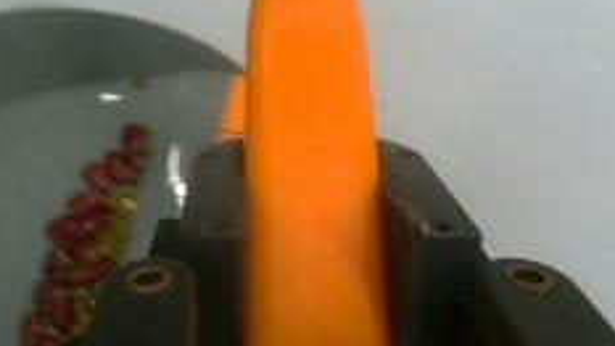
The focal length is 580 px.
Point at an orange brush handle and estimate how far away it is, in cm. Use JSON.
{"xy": [318, 328], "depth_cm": 8.2}
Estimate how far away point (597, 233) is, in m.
0.205
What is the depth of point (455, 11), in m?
0.256
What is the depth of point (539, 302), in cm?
6.6
